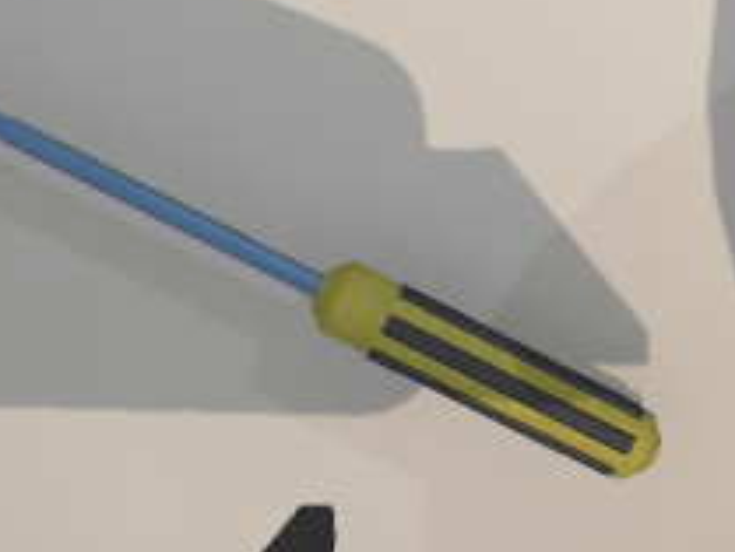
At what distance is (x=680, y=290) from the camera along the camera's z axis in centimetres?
15.5

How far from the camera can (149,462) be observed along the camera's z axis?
181 mm

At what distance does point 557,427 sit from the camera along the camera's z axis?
0.154 meters

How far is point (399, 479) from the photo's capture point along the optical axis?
175mm

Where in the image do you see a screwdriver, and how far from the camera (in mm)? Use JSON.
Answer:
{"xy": [385, 318], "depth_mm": 152}

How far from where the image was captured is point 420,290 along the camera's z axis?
16.2 centimetres

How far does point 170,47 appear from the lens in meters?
0.154

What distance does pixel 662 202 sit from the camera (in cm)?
15.0

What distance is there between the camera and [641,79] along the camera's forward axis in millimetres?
144
